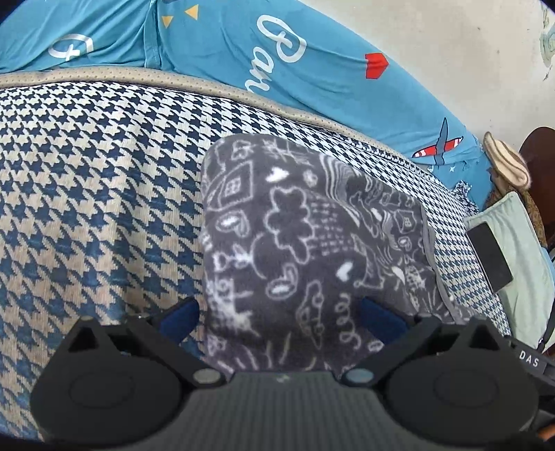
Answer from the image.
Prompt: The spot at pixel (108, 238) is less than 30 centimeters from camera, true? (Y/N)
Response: Y

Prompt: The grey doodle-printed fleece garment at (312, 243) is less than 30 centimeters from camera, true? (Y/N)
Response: Y

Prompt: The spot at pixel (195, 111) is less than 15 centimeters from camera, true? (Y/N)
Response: N

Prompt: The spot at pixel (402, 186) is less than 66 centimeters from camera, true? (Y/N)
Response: Y

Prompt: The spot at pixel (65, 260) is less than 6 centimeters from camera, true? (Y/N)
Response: N

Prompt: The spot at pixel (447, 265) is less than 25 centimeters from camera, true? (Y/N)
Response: N

